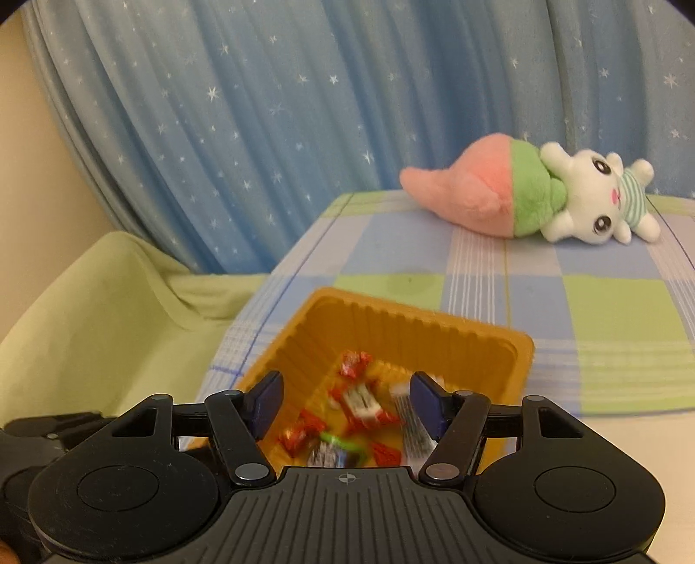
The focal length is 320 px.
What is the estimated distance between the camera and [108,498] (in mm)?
40

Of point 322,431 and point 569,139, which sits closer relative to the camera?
point 322,431

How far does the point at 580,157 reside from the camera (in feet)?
0.972

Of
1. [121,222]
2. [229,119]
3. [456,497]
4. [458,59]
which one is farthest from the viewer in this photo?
[121,222]

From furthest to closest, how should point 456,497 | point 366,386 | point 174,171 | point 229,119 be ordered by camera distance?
point 174,171 → point 229,119 → point 366,386 → point 456,497

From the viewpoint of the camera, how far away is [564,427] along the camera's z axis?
0.068 m

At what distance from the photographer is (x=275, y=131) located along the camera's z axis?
661mm

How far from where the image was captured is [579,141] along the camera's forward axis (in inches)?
16.25

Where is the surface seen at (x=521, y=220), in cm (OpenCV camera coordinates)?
(20.5, -9.4, 33.6)

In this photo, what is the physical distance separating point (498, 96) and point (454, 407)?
62.7 centimetres

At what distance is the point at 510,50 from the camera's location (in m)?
0.339

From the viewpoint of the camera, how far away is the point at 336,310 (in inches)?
12.61

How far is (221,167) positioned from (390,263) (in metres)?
0.676

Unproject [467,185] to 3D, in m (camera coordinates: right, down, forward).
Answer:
(0.135, -0.129, 0.331)

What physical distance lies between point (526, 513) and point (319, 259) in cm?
47.9

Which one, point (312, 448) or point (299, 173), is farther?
point (299, 173)

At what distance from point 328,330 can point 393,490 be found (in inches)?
10.93

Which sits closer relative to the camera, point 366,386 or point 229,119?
point 366,386

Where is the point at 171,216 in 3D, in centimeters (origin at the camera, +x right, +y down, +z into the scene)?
(-62.9, -30.1, 102.2)

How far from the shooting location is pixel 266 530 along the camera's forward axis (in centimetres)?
4.2

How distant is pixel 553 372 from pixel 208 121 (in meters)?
0.832

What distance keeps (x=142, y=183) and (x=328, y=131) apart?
732 millimetres

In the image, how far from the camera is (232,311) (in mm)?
973
